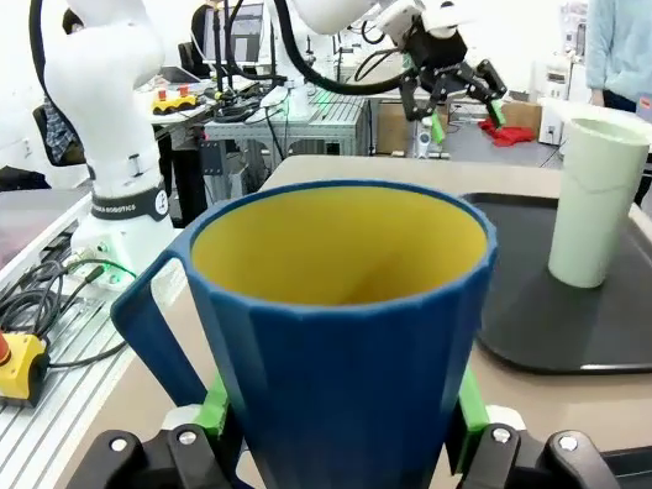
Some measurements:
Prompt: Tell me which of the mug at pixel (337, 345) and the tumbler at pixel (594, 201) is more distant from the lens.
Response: tumbler

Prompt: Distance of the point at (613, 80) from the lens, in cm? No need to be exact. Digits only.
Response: 142

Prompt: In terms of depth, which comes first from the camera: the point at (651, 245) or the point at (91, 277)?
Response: point at (651, 245)

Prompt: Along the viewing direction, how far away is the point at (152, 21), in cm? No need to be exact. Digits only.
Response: 59

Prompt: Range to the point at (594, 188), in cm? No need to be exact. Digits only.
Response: 35

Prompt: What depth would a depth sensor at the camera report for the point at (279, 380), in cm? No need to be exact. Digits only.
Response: 8

